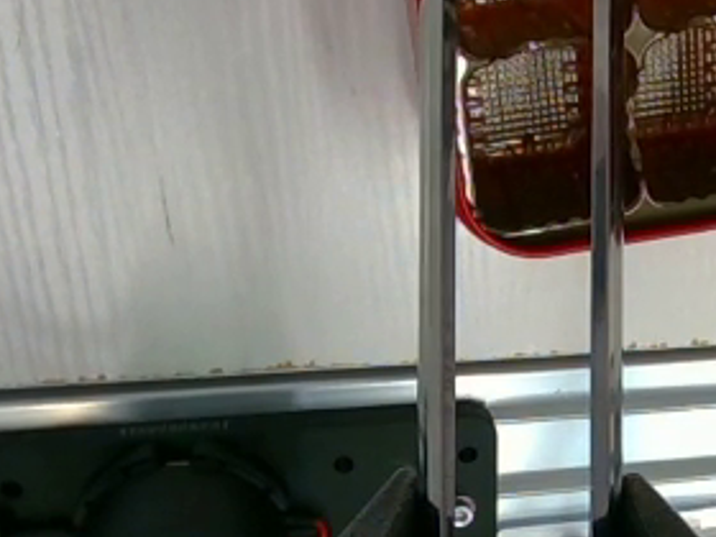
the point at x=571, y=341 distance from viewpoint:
32.3cm
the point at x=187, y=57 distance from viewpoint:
28.6cm
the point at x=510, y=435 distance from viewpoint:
33.4cm
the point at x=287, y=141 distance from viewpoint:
29.5cm
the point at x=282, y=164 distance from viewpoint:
29.8cm
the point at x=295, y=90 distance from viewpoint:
29.0cm
